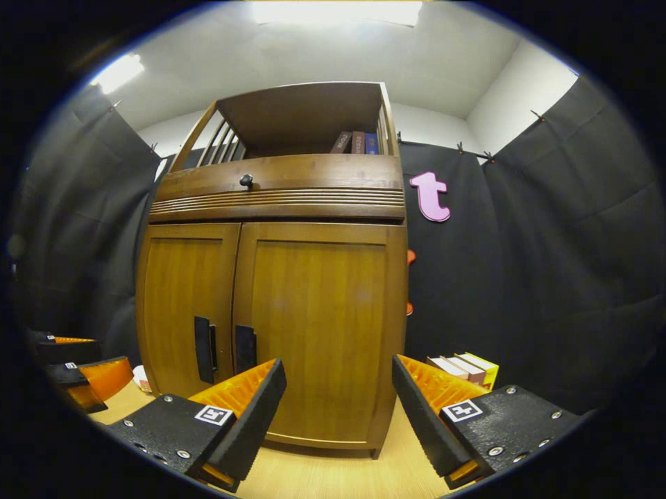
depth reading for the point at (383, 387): 29.2 centimetres
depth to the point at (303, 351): 32.1 centimetres
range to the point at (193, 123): 151.1 centimetres
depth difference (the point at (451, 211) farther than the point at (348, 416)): 66.2 centimetres
